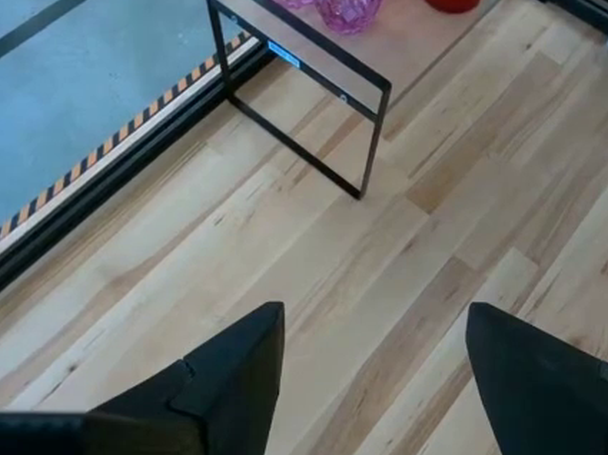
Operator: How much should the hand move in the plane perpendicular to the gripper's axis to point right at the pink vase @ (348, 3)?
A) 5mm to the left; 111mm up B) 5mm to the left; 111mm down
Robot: A
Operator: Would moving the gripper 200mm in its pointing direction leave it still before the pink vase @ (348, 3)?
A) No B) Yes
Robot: B
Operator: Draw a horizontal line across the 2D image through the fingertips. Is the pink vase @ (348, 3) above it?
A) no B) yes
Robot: B
